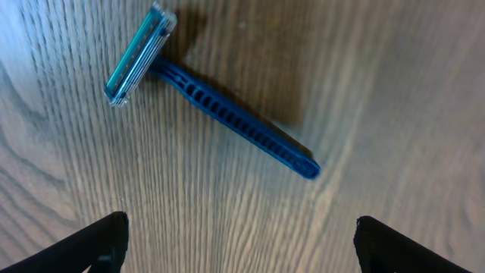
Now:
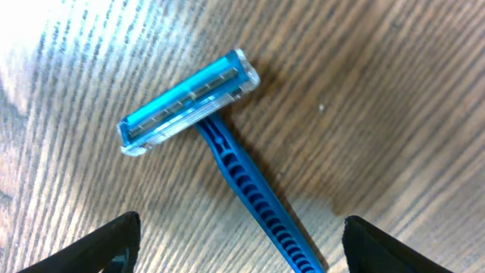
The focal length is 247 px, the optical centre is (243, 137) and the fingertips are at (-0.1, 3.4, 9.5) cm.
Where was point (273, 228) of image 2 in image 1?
[255, 136]
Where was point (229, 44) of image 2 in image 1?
[150, 0]
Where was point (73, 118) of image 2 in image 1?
[77, 105]
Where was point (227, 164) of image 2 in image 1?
[191, 94]
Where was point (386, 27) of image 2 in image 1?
out of view
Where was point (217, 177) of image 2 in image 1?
[193, 110]
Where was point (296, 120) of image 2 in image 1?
[229, 43]
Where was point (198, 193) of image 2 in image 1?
[186, 129]
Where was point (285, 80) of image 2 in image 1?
[206, 17]
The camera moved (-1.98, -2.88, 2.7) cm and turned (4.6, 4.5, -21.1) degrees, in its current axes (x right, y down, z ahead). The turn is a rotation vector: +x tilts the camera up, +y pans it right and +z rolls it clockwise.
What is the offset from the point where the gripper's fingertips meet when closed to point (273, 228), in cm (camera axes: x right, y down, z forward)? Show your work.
In image 1: (255, 136)
Lens distortion: small
Without the rotation = (255, 136) rotated by (-4.6, -4.5, 21.1) degrees = (232, 156)
Parallax in y = 156 - 228 = -72 px
Pixels from centre = 156 - 137 = 19 px
Depth = (focal length * move down - pixels from centre * move ahead) / parallax = (247 * (-2.88) - 19 * 2.7) / (-72) = (-711.36 - 51.3) / (-72) = -762.66 / (-72) = 10.6 cm
Right of the camera = (x - centre x) * depth / focal length = (273 - 243) * 10.6 / 247 = 1.3 cm
Down from the camera = (y - centre y) * depth / focal length = (228 - 137) * 10.6 / 247 = 3.9 cm
From the fingertips = (right, down, depth) - fingertips = (1.3, 3.9, 10.6) - (-0.1, 3.4, 9.5) = (1.4, 0.5, 1.1) cm
Between the fingers? maybe
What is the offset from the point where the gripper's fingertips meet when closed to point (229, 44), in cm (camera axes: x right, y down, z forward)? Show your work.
In image 1: (150, 0)
Lens distortion: small
Without the rotation = (150, 0) rotated by (-4.6, -4.5, 21.1) degrees = (184, -5)
Parallax in y = -5 - 44 = -49 px
Pixels from centre = -5 - 137 = -142 px
Depth = (focal length * move down - pixels from centre * move ahead) / parallax = (247 * (-2.88) - (-142) * 2.7) / (-49) = (-711.36 - (-383.4)) / (-49) = -327.96 / (-49) = 6.7 cm
Right of the camera = (x - centre x) * depth / focal length = (229 - 243) * 6.7 / 247 = -0.4 cm
Down from the camera = (y - centre y) * depth / focal length = (44 - 137) * 6.7 / 247 = -2.5 cm
From the fingertips = (right, down, depth) - fingertips = (-0.4, -2.5, 6.7) - (-0.1, 3.4, 9.5) = (-0.3, -5.9, -2.8) cm
Between the fingers? no
